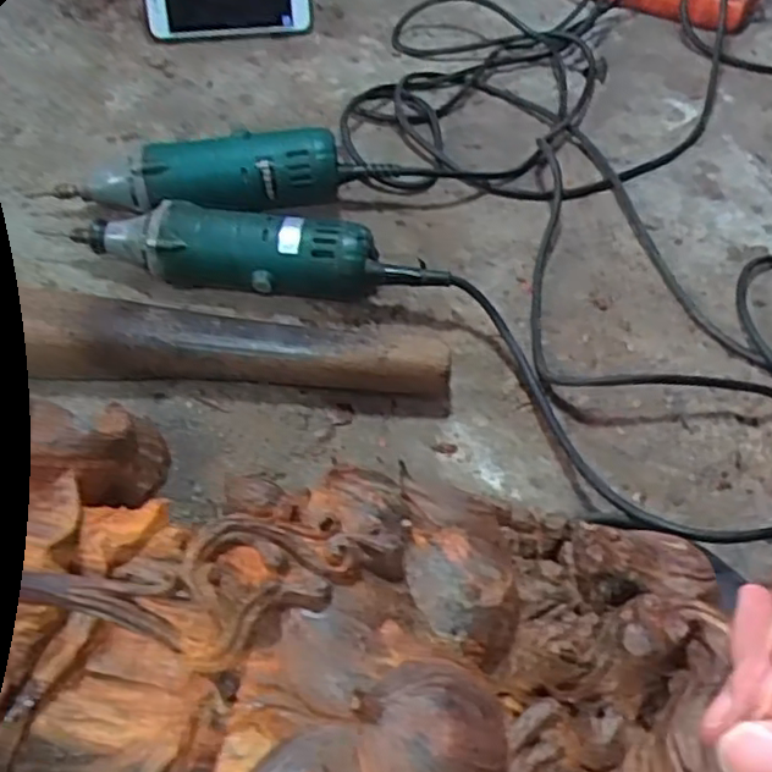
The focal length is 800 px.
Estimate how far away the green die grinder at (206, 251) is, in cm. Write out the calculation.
Edges: (74, 231), (377, 264)
Actual size ~ 21.4 cm
Size in pixels = sqrt((377 - 74)**2 + (264 - 231)**2) = 305 px
Distance from the camera = focal length * actual size / size in pixels = 800 * 21.4 / 305 = 56.1 cm
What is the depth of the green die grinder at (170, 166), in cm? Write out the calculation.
Edges: (36, 195), (338, 170)
Actual size ~ 23.0 cm
Size in pixels = sqrt((338 - 36)**2 + (195 - 170)**2) = 303 px
Distance from the camera = focal length * actual size / size in pixels = 800 * 23.0 / 303 = 60.7 cm
